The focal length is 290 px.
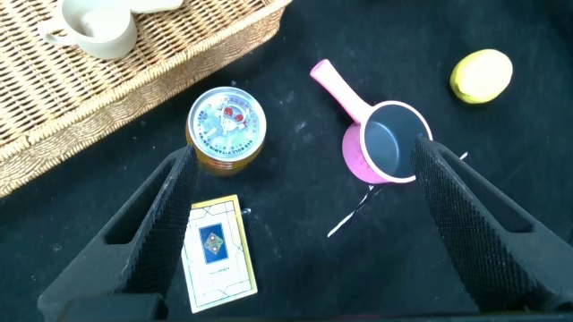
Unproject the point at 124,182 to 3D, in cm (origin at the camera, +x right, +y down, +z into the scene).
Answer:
(-14.9, 2.2, 27.6)

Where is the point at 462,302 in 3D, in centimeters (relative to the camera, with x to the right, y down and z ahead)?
(22.2, 17.5, 35.0)

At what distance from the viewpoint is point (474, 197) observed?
0.283ft

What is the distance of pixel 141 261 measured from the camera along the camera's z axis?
0.069 meters

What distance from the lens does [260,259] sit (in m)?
0.295

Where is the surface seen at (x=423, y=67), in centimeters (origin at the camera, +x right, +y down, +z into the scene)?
(19.3, -12.6, 39.0)

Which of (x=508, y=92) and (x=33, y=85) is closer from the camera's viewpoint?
(x=33, y=85)

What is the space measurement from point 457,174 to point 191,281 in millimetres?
246

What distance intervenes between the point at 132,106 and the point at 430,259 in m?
0.368

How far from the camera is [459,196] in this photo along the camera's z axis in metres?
0.089

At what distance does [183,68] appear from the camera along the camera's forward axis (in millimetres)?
258

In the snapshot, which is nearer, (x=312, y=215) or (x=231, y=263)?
(x=231, y=263)

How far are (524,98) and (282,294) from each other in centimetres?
45.7

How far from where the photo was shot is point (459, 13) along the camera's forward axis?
1.393 ft

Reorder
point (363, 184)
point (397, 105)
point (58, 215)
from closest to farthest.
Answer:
point (58, 215) → point (397, 105) → point (363, 184)

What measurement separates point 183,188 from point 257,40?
258 mm

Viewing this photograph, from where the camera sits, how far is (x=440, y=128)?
383 mm

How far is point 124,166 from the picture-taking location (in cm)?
27.8

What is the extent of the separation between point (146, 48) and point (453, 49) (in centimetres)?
40.5

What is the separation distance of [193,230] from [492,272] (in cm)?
24.2

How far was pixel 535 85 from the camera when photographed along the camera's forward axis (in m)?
0.447

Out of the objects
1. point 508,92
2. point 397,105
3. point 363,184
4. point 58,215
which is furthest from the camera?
point 508,92

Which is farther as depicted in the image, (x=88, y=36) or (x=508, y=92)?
(x=508, y=92)
